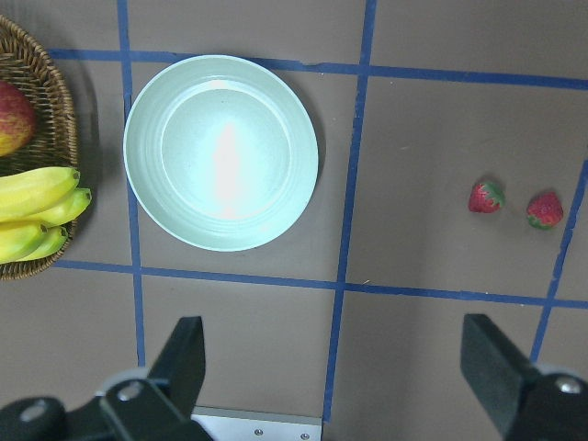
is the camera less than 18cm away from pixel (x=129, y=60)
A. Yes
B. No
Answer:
B
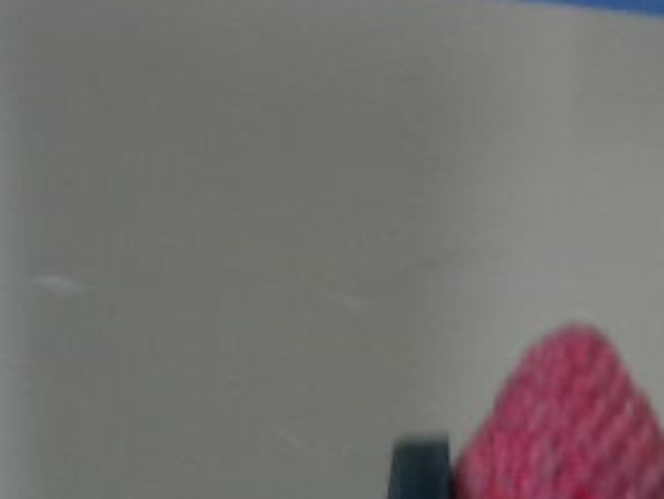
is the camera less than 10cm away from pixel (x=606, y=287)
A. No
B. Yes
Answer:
A
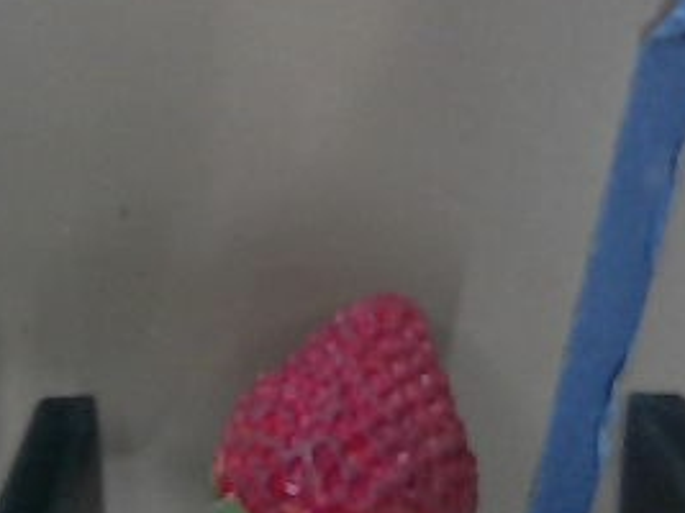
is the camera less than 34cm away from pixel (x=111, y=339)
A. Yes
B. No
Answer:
A
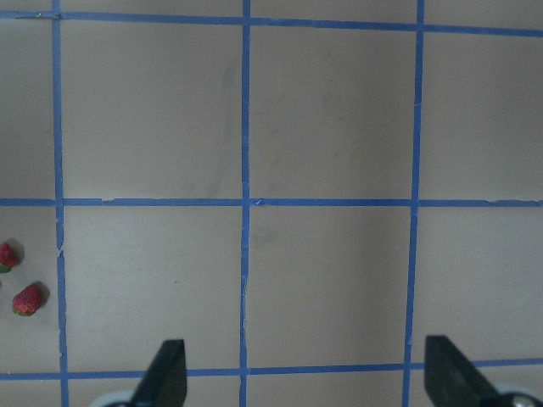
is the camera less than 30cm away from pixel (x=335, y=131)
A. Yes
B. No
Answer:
B
